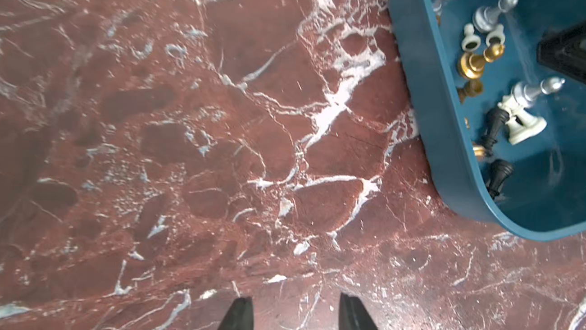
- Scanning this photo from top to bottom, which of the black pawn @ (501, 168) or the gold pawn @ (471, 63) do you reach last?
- the black pawn
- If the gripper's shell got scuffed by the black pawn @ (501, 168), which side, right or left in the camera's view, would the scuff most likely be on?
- right
